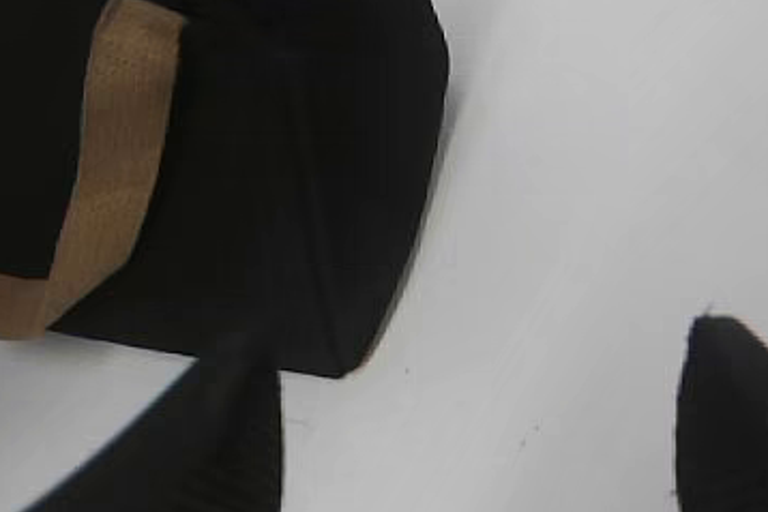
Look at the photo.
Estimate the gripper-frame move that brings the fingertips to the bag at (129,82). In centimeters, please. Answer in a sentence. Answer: It's 10.1 cm to the left, 2.7 cm down and 20.1 cm forward in the gripper's frame.
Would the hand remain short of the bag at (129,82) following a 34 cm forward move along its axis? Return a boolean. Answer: false
